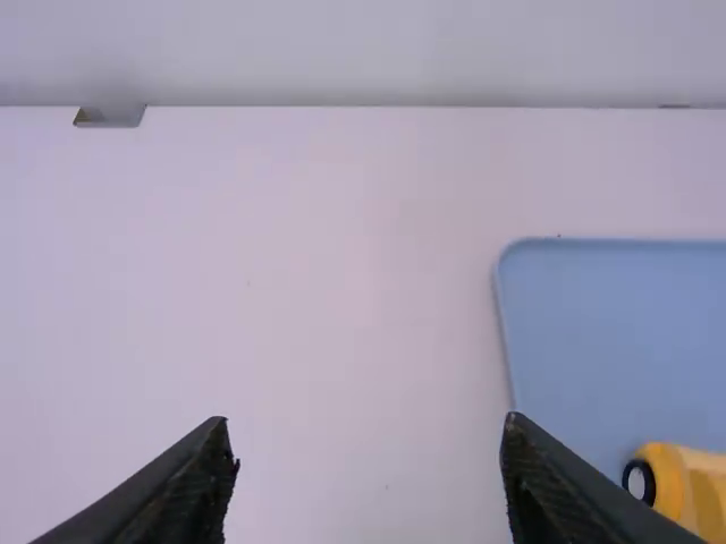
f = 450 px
When the point at (39, 159) and the point at (448, 358) are compared by camera distance, the farther is the point at (39, 159).
A straight line from the point at (263, 476) to the point at (366, 223) would be 20.2 cm long.
From the viewpoint of this photo, the point at (634, 331) is 31.6 cm away.
